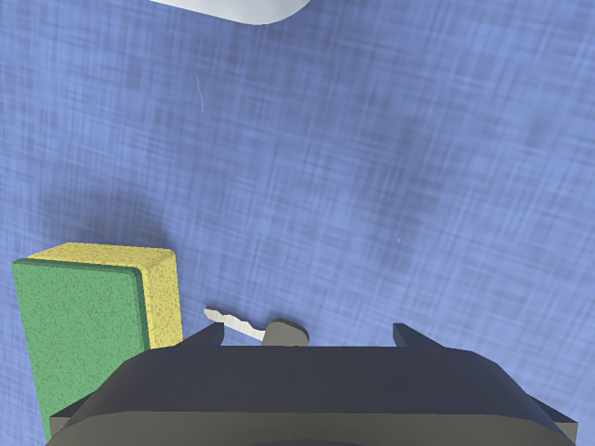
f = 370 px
sensor-to-key at (x=269, y=334) distance:
0.170m
sensor-to-spot at pixel (x=316, y=216) distance:
0.156m
sensor-to-sponge at (x=92, y=315) distance:
0.156m
sensor-to-spot at pixel (x=359, y=230) distance:
0.153m
sensor-to-spot at pixel (x=92, y=199) distance:
0.180m
sensor-to-spot at pixel (x=249, y=267) distance:
0.168m
Distance (the spot at pixel (x=433, y=11), the key at (x=269, y=334)):
0.144m
